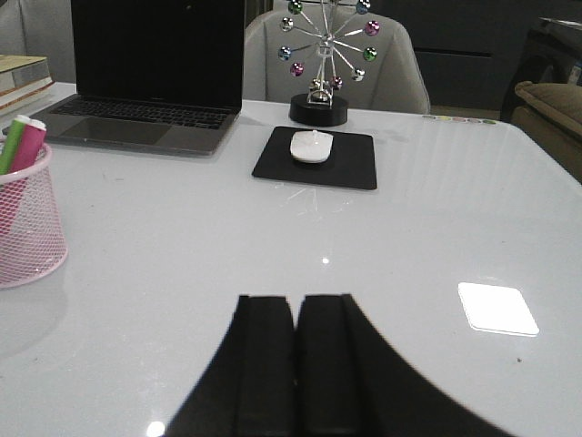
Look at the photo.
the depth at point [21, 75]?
74 centimeters
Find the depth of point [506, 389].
31 centimeters
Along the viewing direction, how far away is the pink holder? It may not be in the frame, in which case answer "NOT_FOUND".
36 centimeters
